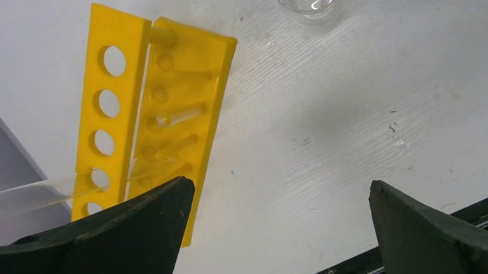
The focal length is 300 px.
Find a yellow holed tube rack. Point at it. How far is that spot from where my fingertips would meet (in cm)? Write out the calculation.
Where the fingertips would meet: pixel (279, 185), depth ≈ 14.9 cm
Yellow holed tube rack: pixel (191, 52), depth ≈ 28.2 cm
Ahead = object depth - fingertip depth = 28.2 - 14.9 = 13.3 cm
Right of the fingertips ≈ -8.6 cm
Down from the fingertips ≈ -10.8 cm
Straight-line distance = √(ahead² + right² + down²) = √(13.3² + (-8.6)² + (-10.8)²) = 19.2 cm
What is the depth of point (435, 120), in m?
0.284
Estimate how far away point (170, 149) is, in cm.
30.6
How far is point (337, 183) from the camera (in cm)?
31.3
